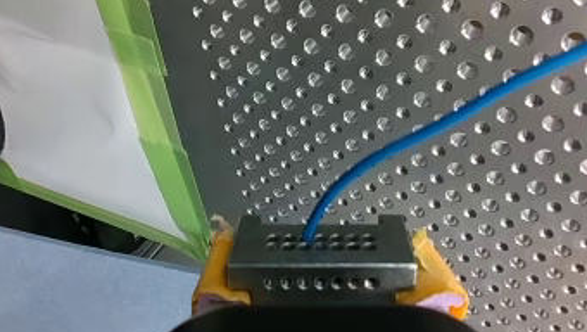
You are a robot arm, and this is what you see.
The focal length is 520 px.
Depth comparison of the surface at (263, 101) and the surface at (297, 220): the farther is the surface at (297, 220).
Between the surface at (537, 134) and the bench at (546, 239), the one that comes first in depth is the surface at (537, 134).
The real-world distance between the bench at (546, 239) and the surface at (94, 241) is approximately 929 mm.
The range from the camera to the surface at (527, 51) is 218 mm.
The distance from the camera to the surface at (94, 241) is 1034 mm.
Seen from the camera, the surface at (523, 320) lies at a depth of 327 mm.
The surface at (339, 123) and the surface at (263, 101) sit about 51 mm from each other.
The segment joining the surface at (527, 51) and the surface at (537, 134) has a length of 43 mm.
